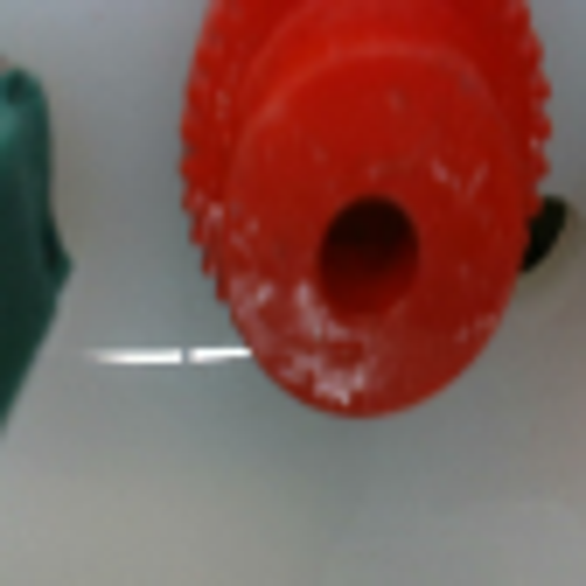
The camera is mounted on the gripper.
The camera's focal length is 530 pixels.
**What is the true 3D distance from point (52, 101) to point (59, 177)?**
I'd say 4.9cm.

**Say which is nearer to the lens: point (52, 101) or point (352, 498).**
It looks like point (52, 101) is nearer.

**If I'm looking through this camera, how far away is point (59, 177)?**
It's 32.2cm away.

